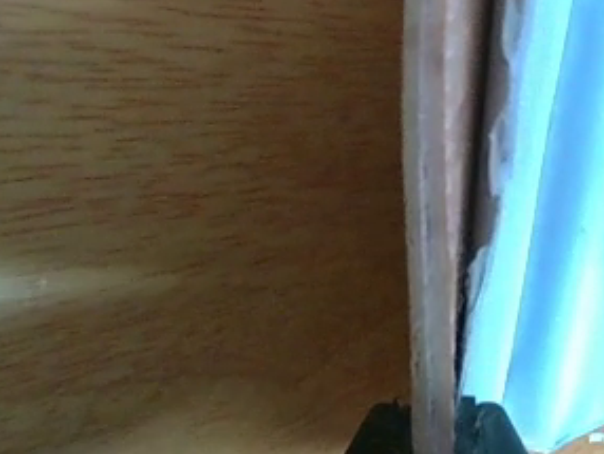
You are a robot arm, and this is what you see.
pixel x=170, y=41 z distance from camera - 9.1 centimeters
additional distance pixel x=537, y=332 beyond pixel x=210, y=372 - 2.9 centimeters
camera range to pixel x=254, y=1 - 9.6 centimeters
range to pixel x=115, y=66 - 8.8 centimeters
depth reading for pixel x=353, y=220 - 12.0 centimeters
